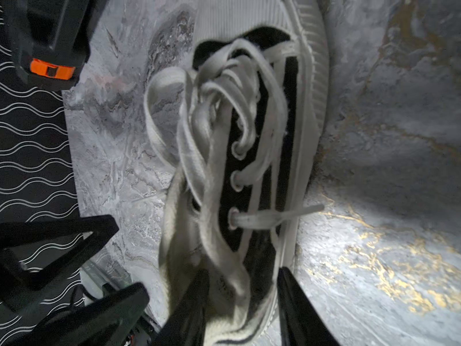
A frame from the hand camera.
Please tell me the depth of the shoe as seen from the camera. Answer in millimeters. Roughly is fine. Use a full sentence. The estimated depth of the shoe from the camera is 93 millimeters.
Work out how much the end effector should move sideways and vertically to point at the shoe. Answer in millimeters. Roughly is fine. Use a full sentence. In its own frame, the gripper should go toward the shoe by 5 millimeters left and 75 millimeters up.
